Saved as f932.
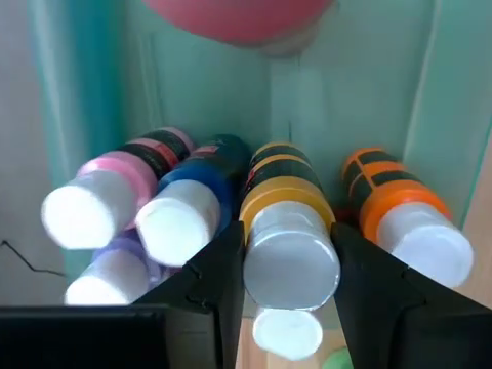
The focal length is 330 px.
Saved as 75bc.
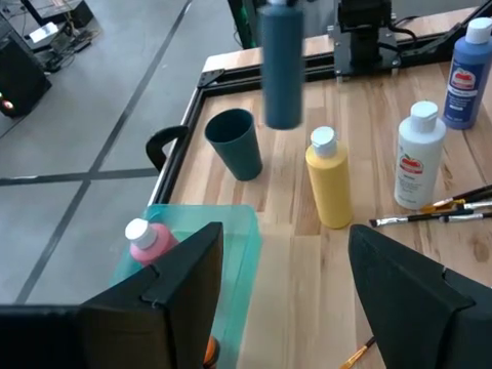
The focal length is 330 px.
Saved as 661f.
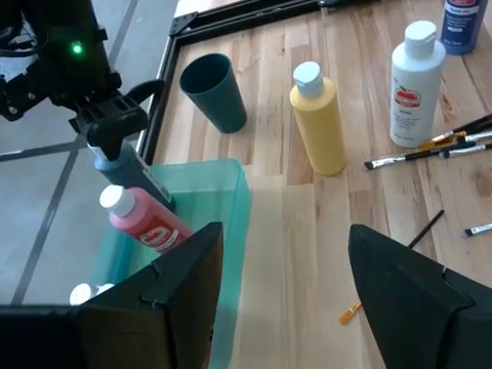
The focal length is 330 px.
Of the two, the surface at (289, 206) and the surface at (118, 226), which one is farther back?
surface at (289, 206)
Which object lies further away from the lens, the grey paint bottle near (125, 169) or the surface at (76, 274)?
surface at (76, 274)
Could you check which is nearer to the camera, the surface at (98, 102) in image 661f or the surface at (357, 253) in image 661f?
surface at (357, 253) in image 661f
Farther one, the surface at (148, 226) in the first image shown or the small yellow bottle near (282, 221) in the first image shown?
surface at (148, 226) in the first image shown
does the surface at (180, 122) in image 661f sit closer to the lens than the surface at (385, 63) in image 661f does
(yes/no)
No.
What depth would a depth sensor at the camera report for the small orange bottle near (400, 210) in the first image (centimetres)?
11.6
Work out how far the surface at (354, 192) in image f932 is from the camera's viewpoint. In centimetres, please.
15.4
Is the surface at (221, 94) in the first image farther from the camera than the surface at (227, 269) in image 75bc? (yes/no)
No.
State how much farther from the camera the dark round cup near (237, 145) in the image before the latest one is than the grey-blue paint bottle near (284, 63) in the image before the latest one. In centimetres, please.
14.6
